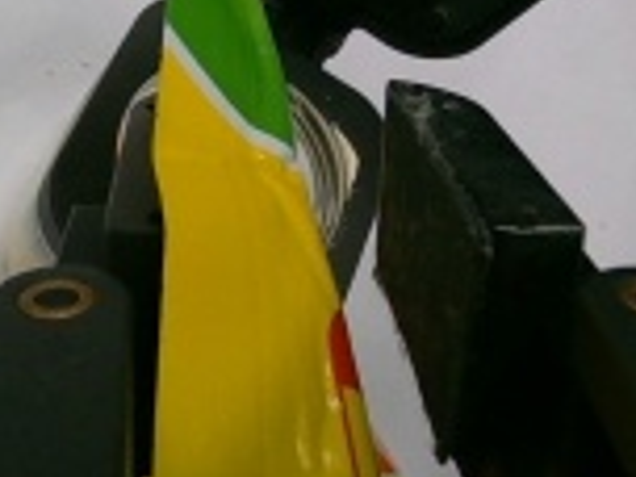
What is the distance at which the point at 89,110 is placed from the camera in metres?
0.200

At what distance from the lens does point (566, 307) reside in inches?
3.32

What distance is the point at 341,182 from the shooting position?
0.732 feet

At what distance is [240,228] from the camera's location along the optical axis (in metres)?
0.089

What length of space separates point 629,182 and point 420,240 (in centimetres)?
31.0

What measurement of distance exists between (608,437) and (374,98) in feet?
0.893

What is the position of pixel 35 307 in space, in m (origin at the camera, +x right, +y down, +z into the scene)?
(-0.023, 0.006, 0.074)

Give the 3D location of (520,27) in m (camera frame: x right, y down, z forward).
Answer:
(0.082, -0.088, 0.379)

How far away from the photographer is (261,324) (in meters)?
0.083

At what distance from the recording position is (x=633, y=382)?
0.230ft

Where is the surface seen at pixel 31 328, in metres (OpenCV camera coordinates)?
(-0.023, 0.007, 0.071)

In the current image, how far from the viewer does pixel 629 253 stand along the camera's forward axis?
0.376 m

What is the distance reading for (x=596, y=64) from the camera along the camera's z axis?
0.393 meters

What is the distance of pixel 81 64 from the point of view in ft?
0.934

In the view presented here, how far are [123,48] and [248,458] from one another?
0.152m
